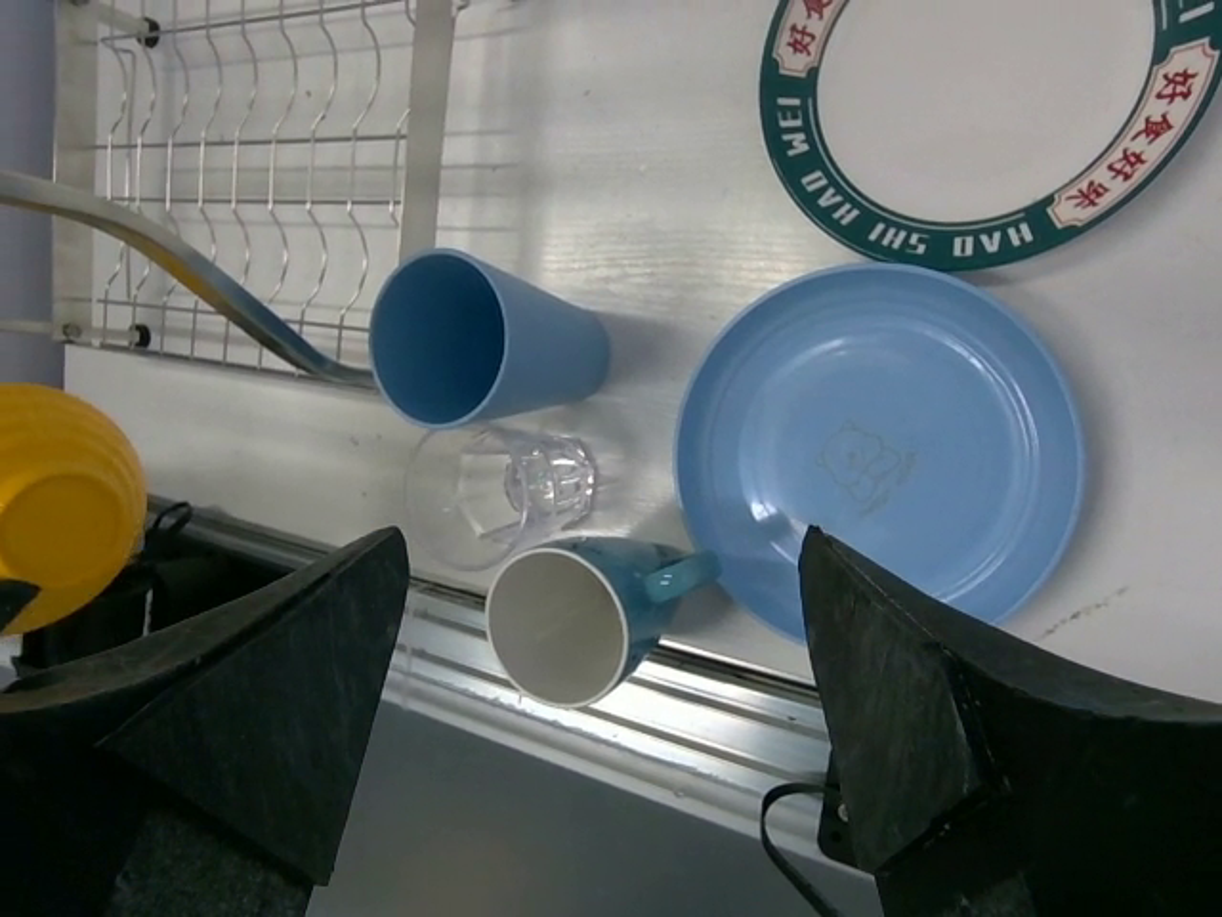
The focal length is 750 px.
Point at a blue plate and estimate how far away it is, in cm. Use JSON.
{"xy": [881, 405], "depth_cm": 39.2}
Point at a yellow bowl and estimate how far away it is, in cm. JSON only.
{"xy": [73, 505], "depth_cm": 34.8}
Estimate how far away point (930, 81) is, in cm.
37.1
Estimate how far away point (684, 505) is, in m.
0.420
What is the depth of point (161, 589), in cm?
55.4
